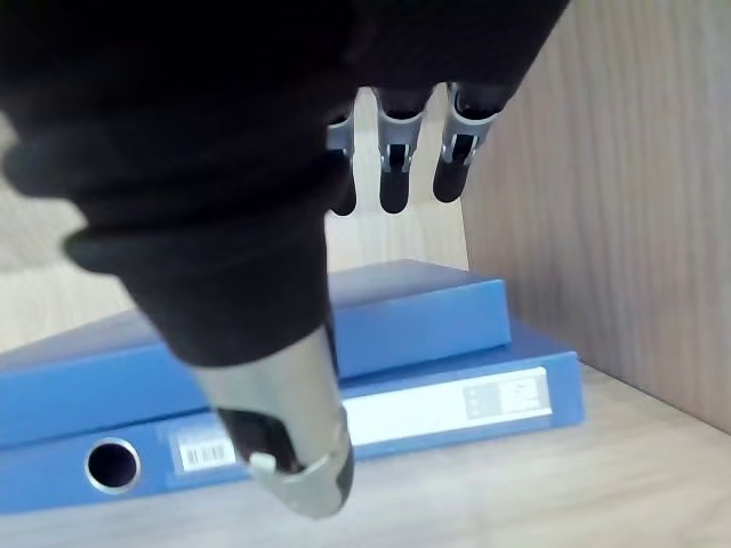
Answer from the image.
### For point (49,513) and point (729,279), which is farther from the camera?
point (49,513)

### What's the range from the camera to point (141,440) in centimeters? Just the number.
17.5

### How much extra depth does point (538,194) have over point (129,510) in centimeters? Just the number.
9.6

### Figure out whether point (19,428) or point (533,247) is nearer the camera.
point (19,428)

